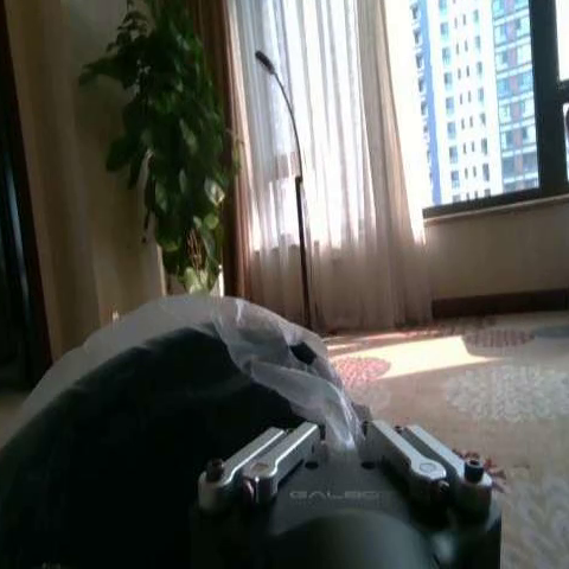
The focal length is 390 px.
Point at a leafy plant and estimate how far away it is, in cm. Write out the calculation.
Location: (173, 125)
Opposite edges: (107, 163), (225, 127)
Apparent span = √((225 - 107)² + (163 - 127)²) = 123 px
Real span ≈ 65.0 cm
Distance = focal length · real span / apparent span = 390 · 65.0 / 123 = 206.1 cm
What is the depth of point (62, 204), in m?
2.19
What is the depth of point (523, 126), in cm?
221.9
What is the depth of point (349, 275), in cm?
251.1
